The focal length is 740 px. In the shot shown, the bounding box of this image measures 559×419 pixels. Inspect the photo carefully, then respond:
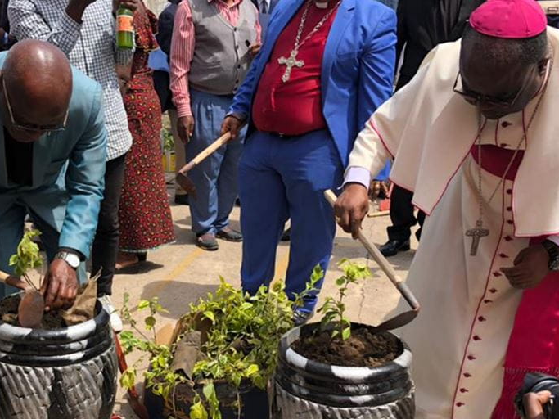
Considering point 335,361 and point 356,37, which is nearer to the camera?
point 335,361

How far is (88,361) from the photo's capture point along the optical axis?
252 centimetres

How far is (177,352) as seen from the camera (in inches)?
119

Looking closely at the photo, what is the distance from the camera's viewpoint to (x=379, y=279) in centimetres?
536

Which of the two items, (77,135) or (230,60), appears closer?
(77,135)

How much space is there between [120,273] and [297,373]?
3.24m

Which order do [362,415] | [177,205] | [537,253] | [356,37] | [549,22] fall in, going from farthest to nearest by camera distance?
[177,205] > [549,22] > [356,37] > [537,253] > [362,415]

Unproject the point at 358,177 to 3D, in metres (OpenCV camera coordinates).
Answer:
(0.29, -0.12, 2.70)

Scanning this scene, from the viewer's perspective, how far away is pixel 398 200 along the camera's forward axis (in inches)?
228

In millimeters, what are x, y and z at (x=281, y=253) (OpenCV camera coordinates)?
(13, 358, 6027)

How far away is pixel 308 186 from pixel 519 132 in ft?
4.55

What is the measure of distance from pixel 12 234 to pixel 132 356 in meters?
1.01

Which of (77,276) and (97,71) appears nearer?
(77,276)

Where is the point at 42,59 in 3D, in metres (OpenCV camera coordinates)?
(-0.84, -0.54, 2.63)

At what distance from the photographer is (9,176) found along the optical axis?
3147 millimetres

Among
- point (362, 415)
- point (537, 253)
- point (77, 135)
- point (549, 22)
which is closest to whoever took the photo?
point (362, 415)

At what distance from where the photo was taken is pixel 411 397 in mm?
2296

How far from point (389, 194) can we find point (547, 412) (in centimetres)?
411

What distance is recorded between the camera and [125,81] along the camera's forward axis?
4455mm

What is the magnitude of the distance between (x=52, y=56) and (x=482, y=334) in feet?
6.38

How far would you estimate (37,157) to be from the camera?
307 centimetres

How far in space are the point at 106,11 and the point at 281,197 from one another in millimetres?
1439

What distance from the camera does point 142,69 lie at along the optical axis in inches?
191
